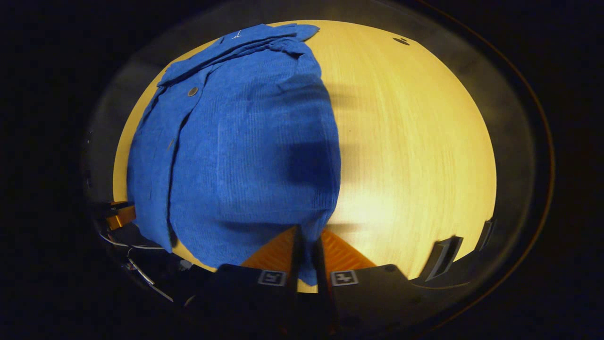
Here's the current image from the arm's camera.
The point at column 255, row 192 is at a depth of 13.4 centimetres.
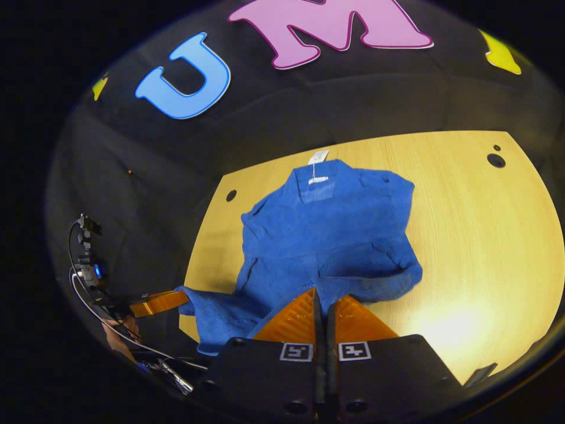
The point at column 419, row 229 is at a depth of 28.2 centimetres.
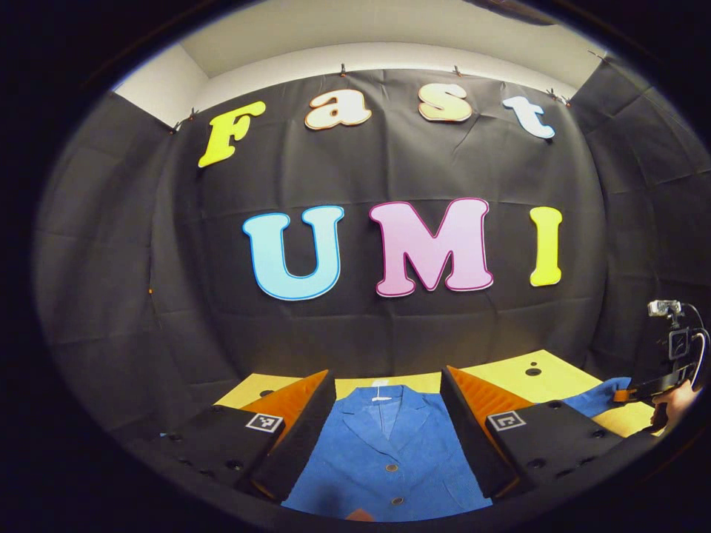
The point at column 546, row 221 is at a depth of 58.3 centimetres.
